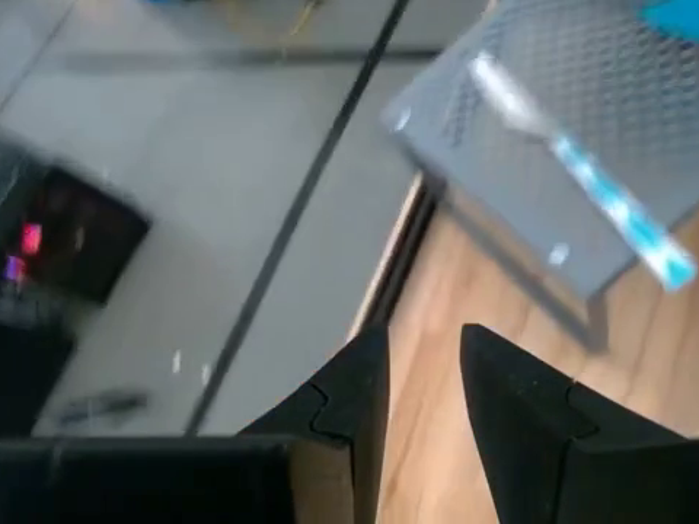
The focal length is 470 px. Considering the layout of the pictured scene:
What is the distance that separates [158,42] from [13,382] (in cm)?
212.8

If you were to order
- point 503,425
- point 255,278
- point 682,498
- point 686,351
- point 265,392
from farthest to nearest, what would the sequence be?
point 255,278
point 265,392
point 686,351
point 503,425
point 682,498

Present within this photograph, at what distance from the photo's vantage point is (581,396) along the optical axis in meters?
0.067

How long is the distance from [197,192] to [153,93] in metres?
0.975

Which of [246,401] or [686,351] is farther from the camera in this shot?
[246,401]

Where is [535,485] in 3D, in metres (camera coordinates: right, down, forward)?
(0.027, 0.032, 0.066)

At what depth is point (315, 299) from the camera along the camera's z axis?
164.2 cm

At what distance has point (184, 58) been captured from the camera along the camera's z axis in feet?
9.162

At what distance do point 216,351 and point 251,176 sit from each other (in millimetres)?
761

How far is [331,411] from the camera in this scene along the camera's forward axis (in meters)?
0.065

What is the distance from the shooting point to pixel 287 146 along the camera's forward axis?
2.035m

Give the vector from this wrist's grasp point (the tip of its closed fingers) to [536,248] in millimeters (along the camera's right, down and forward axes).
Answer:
(94, -28, 167)

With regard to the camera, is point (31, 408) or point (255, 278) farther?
point (31, 408)

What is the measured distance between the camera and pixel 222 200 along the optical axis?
2.099m

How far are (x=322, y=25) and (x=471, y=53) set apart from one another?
2159 mm

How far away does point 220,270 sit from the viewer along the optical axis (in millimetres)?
1924

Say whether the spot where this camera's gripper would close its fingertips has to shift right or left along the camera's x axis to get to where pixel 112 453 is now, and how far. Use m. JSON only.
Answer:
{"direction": "left", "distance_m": 0.036}

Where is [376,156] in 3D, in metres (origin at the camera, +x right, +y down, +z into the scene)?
(0.103, -0.396, 1.773)

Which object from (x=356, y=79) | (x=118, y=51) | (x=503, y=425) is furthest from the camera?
(x=118, y=51)

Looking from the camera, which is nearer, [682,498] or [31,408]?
[682,498]

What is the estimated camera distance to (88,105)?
3.117 meters

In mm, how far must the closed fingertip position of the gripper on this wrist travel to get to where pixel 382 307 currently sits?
363

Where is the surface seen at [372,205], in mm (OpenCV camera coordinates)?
(82, -200, 1688)

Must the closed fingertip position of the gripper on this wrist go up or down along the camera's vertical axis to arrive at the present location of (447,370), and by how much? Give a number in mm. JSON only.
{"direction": "down", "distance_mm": 79}

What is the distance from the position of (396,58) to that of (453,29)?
251mm

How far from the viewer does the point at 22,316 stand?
83.18 inches

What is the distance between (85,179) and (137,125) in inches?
29.14
